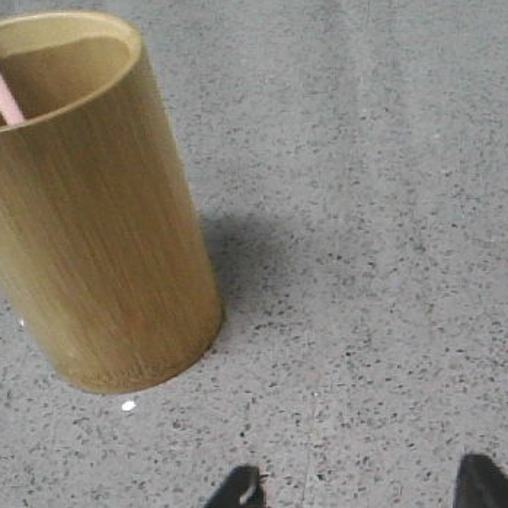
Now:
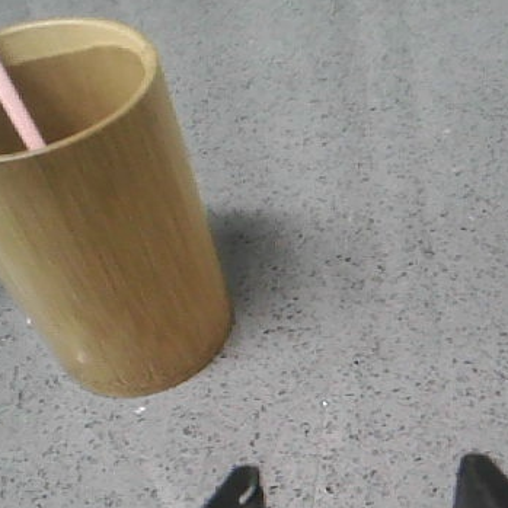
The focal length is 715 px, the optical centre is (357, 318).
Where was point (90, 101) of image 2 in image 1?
[77, 89]
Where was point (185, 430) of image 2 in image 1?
[174, 423]
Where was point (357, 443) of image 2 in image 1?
[348, 431]
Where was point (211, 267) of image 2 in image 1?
[200, 258]
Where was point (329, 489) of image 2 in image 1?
[321, 476]
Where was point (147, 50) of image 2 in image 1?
[133, 35]
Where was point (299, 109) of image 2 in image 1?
[290, 121]
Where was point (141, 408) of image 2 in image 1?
[131, 403]
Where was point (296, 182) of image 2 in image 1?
[287, 187]
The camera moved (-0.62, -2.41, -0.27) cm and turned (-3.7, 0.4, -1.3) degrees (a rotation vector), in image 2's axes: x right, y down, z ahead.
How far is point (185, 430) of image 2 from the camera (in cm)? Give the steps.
Same point in image 1: (174, 423)
Lens distortion: small
Without the rotation = (174, 423) rotated by (3.7, -0.4, 1.3) degrees = (168, 372)
Shift in y = 372 − 430 = -58 px
Pixels from centre = 372 − 318 = 54 px
Depth = (focal length × move down − pixels from centre × move ahead) ÷ shift = (715 × (-2.41) − 54 × (-0.27)) ÷ (-58) = (-1723.15 − (-14.58)) ÷ (-58) = -1708.57 ÷ (-58) = 29.5 cm
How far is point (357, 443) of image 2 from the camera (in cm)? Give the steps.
Same point in image 1: (348, 431)
Lens distortion: small
Without the rotation = (348, 431) rotated by (3.7, -0.4, 1.3) degrees = (341, 384)
Shift in y = 384 − 443 = -59 px
Pixels from centre = 384 − 318 = 66 px
Depth = (focal length × move down − pixels from centre × move ahead) ÷ shift = (715 × (-2.41) − 66 × (-0.27)) ÷ (-59) = (-1723.15 − (-17.82)) ÷ (-59) = -1705.33 ÷ (-59) = 28.9 cm
